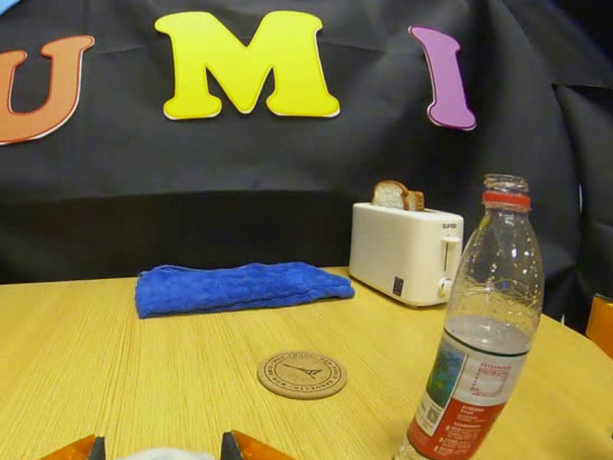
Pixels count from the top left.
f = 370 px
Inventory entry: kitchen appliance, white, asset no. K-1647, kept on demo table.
**Question:** Would the white toaster located at (405, 252) be more than 0.2 metres from the camera in this shot? True or false?
**Answer:** True.

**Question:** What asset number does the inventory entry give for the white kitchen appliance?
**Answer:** The asset number is K-1647.

**Question:** Tell me how far into the scene the round coaster located at (302, 376) sits, measured from the camera. Give it in m. No need to be exact.
**Answer:** Around 0.32 metres.

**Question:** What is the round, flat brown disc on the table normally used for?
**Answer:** It looks like a coaster, which is used for resting a drink on to protect the table.

**Question:** Which one is more distant from the lens: the blue towel located at (236, 288) or the surface at (210, 357)?
**Answer:** The blue towel located at (236, 288).

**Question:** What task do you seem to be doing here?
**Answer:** You seem to be set up for handling household items on a table, though the exact step isn't clear from this view.

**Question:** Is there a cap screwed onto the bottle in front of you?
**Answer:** No, the top of the bottle is open.

